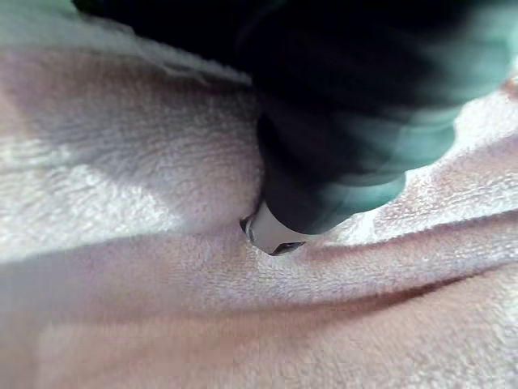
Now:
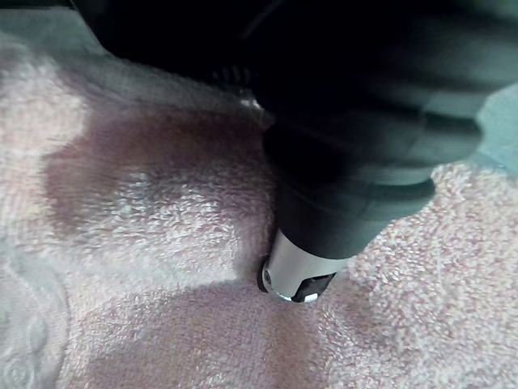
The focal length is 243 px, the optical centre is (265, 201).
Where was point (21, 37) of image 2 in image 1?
out of view
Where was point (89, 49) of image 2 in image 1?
out of view
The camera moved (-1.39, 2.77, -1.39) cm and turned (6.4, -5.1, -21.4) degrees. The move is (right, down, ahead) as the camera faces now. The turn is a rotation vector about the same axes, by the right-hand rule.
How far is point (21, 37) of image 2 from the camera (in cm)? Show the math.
Match in image 1: out of view, so can't triangulate
Estimated depth ≈ 9.6 cm
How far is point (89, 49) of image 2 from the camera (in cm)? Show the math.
Match in image 1: out of view, so can't triangulate
Estimated depth ≈ 9.8 cm
